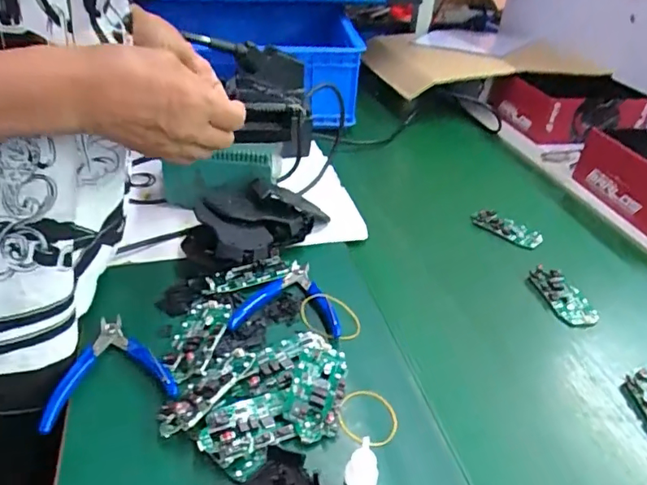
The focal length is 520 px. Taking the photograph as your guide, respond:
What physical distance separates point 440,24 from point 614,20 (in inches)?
16.27

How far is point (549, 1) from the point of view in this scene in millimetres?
1208

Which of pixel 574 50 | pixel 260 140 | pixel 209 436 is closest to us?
pixel 209 436

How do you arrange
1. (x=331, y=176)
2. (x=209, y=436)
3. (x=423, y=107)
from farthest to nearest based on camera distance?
(x=423, y=107), (x=331, y=176), (x=209, y=436)

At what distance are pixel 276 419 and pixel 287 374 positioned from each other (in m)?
0.048

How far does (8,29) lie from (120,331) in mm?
277

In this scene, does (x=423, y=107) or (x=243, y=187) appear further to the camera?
(x=423, y=107)

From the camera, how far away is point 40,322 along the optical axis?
43.1 centimetres

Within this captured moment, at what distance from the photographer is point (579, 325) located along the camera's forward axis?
0.568m

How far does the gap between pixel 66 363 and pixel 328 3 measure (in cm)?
91.5

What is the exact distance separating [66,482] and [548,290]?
0.517 meters

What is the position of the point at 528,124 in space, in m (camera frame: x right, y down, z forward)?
(0.406, -0.232, 1.031)

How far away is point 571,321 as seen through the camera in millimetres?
571

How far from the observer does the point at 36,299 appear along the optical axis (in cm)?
41.9

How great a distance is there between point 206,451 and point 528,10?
128.8cm

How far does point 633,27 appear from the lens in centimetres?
106.8

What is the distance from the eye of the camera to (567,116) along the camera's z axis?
37.96 inches

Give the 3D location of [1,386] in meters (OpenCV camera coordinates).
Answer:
(-0.272, 0.121, 0.439)

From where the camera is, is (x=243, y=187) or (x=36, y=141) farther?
(x=243, y=187)

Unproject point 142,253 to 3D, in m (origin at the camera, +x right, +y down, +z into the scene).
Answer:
(-0.213, 0.013, 0.613)

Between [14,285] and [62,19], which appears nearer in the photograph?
[62,19]

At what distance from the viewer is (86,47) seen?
0.365 meters

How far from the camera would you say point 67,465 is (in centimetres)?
40.1
